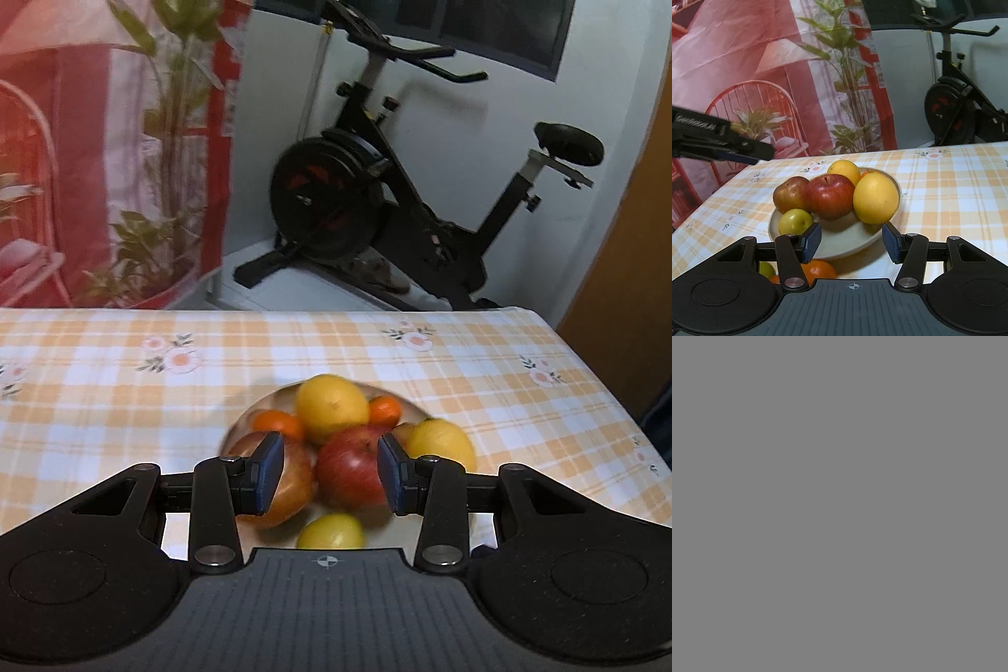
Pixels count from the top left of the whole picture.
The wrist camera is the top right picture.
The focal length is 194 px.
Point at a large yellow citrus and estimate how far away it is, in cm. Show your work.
Position in the image: (876, 199)
Edge pixels: (867, 223), (884, 175)
Size in pixels = sqrt((884 - 867)^2 + (223 - 175)^2) = 51 px
Physical size ≈ 6.0 cm
Depth = focal length * physical size / size in pixels = 194 * 6.0 / 51 = 22.8 cm
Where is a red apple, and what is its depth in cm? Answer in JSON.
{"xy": [831, 196], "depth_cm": 23.7}
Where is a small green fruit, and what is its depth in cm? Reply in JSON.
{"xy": [795, 221], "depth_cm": 22.7}
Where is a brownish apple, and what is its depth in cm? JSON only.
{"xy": [791, 196], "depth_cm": 26.5}
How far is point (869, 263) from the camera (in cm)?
19.8
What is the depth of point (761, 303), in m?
0.04
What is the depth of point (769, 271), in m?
0.18
